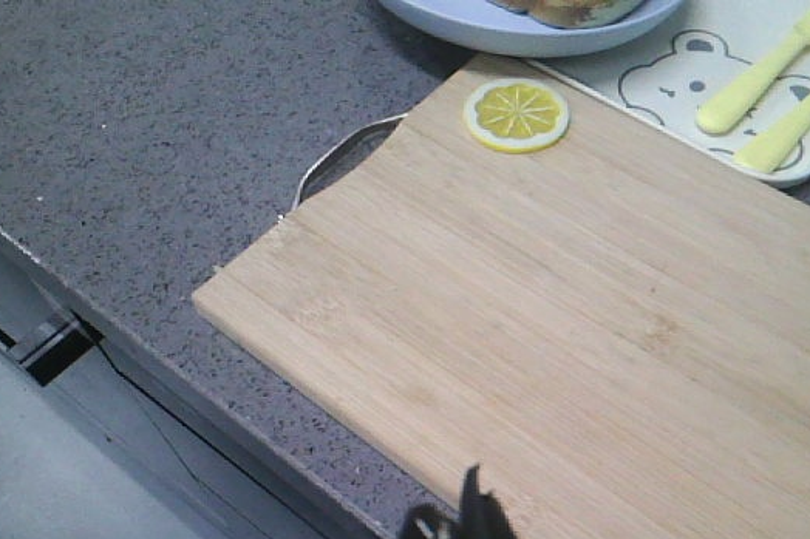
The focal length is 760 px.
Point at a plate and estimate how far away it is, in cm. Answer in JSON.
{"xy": [469, 30], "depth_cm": 42.3}
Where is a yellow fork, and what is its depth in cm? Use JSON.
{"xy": [809, 30], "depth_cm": 48.1}
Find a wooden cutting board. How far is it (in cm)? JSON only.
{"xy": [682, 366], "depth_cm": 34.4}
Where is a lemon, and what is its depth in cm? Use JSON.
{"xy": [513, 115], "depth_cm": 42.4}
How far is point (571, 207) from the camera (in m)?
0.393
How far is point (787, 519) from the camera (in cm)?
30.6
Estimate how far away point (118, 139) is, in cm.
43.7
